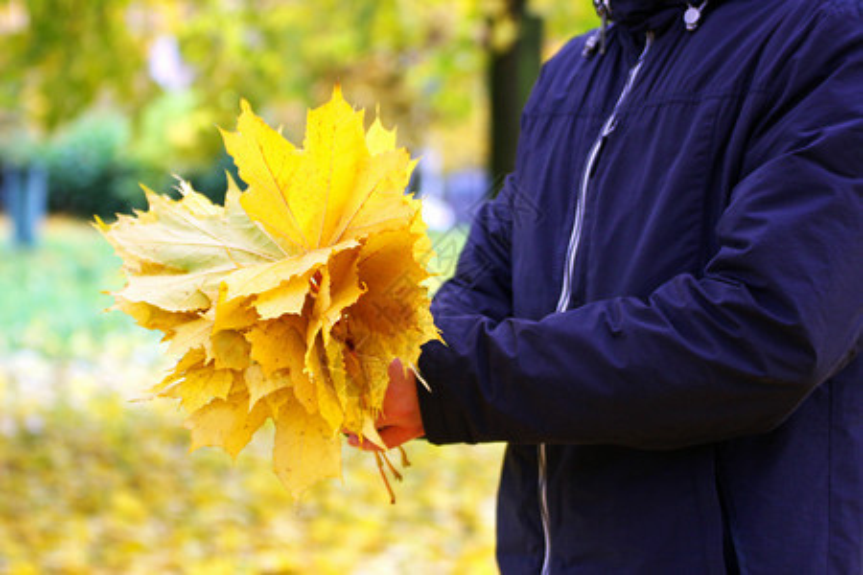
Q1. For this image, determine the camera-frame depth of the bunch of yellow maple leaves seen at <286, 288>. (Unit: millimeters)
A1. Close to 1424 millimeters.

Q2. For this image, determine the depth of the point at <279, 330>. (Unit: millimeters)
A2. Close to 1443 millimeters.

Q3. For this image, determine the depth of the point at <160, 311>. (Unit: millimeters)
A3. Close to 1506 millimeters.

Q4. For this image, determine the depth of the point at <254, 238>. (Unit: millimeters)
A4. Close to 1529 millimeters.

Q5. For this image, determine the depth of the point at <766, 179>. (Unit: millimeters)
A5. Close to 1437 millimeters.

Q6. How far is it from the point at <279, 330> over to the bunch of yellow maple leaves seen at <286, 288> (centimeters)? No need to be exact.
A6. Just about 5 centimeters.

